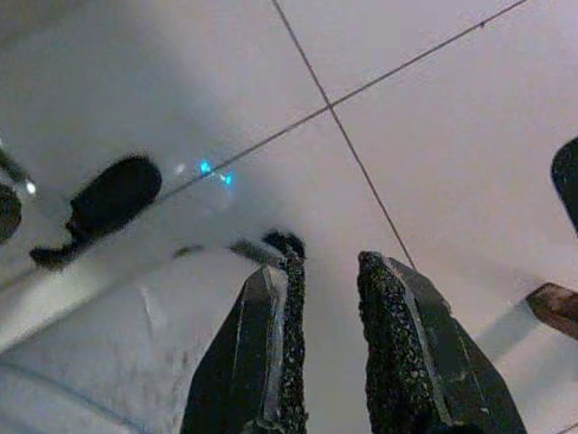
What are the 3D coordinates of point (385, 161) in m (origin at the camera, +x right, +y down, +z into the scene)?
(0.134, -0.077, 0.665)

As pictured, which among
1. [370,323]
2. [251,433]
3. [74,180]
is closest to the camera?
[251,433]

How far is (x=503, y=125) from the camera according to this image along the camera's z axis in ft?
2.26

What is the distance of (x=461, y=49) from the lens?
67.5 cm

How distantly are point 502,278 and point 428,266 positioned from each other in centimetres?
12.0

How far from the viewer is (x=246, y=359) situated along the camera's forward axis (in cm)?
7.7

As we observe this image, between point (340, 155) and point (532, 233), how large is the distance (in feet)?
1.02

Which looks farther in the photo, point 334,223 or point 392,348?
point 334,223

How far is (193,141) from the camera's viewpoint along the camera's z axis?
635 millimetres

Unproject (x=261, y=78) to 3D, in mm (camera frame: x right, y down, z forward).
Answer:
(-37, -186, 641)

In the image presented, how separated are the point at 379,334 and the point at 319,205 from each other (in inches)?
22.47

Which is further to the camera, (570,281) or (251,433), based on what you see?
(570,281)

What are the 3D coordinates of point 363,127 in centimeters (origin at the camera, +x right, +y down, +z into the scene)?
(10.2, -12.4, 65.9)

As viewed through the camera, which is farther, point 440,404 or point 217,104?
point 217,104

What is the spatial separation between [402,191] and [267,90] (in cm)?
23.2

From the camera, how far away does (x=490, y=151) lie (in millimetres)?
687

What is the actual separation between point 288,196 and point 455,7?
35.8 centimetres

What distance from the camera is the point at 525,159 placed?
69.3cm

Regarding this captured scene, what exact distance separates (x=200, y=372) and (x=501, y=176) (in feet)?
2.29

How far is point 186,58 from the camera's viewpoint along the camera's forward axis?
0.63 m

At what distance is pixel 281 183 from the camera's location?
0.65 meters

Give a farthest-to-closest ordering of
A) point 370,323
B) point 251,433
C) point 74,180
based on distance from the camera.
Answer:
1. point 74,180
2. point 370,323
3. point 251,433

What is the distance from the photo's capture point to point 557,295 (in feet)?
2.10
